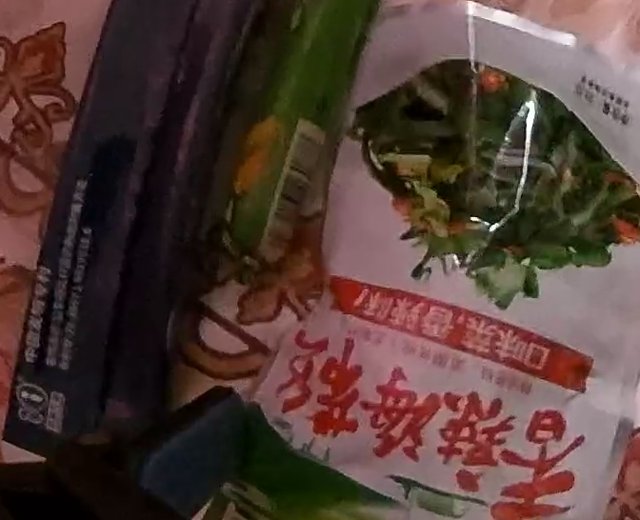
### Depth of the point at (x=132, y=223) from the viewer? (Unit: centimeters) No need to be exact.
about 16 cm

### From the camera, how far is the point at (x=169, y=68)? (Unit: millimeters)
about 159 mm

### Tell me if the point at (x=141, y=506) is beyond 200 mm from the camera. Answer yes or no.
no

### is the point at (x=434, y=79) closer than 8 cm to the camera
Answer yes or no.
no

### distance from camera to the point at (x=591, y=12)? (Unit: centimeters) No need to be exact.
about 16 cm

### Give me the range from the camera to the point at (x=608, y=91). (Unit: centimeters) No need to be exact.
about 16 cm

